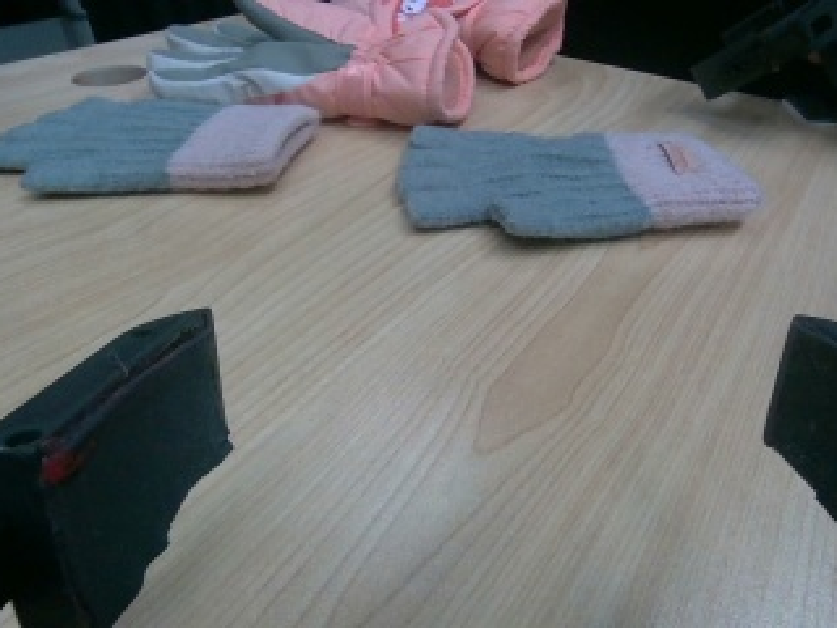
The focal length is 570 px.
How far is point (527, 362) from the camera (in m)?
0.18
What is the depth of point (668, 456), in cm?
15.6
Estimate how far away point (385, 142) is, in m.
0.32
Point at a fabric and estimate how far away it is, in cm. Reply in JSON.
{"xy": [328, 58], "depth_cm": 32.5}
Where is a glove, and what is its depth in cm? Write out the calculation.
Location: (589, 187)
Edges: (398, 179), (756, 190)
Size in pixels = √((756 − 398)² + (190 − 179)²) = 358 px
Actual size ≈ 16.0 cm
Distance = focal length × actual size / size in pixels = 570 × 16.0 / 358 = 25.5 cm
